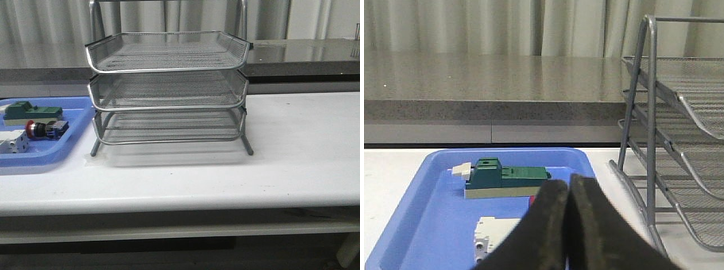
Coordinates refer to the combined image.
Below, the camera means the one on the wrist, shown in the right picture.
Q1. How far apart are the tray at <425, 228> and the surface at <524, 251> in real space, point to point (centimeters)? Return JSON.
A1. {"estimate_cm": 46}

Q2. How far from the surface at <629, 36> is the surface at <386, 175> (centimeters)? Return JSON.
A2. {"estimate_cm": 83}

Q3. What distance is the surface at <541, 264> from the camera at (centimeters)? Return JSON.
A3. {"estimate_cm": 8}

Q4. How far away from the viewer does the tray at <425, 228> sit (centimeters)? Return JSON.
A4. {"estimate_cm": 50}

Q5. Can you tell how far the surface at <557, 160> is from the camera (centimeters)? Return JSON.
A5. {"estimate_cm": 68}

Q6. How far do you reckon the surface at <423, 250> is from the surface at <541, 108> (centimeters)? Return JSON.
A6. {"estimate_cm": 35}

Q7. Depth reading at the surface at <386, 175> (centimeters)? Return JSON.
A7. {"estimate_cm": 65}

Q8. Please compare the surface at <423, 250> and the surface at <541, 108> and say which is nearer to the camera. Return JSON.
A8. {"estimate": "surface at <423, 250>"}

